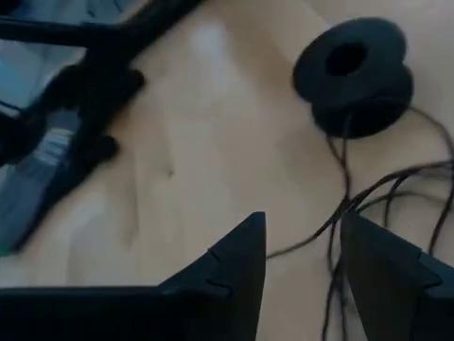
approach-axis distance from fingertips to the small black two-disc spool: 8.3 cm.
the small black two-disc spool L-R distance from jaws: Right 3.3 cm.
